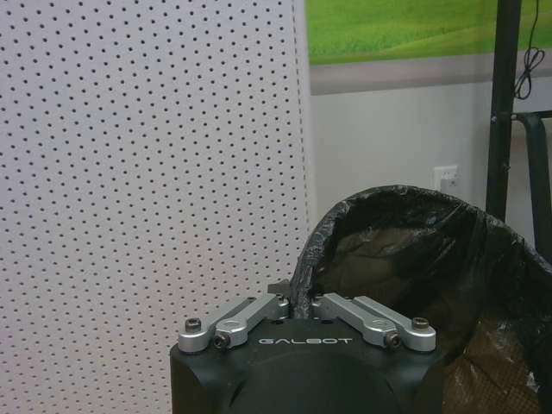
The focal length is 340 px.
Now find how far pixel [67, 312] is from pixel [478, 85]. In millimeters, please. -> 1241
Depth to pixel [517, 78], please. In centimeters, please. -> 108.6
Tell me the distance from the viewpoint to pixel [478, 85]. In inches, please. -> 42.2
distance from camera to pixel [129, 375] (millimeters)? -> 540
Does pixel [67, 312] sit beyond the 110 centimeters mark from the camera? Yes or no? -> No.
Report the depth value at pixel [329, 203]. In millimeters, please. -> 1089
